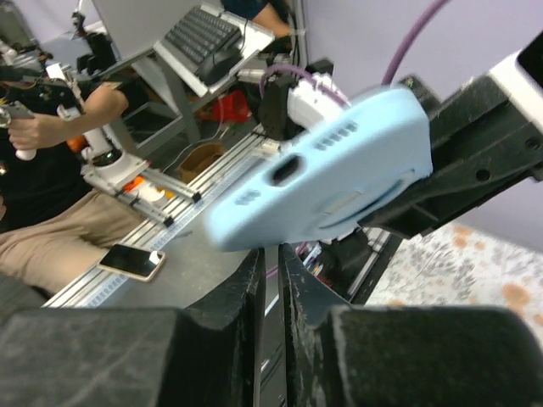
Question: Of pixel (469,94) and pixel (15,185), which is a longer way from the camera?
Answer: pixel (15,185)

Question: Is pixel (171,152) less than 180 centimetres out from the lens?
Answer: no

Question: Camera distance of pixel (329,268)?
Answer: 65.0 centimetres

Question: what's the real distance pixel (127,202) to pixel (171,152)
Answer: 169.9 centimetres

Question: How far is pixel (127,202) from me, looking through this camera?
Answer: 96.3 centimetres

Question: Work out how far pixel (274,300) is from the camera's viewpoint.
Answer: 68.8 centimetres

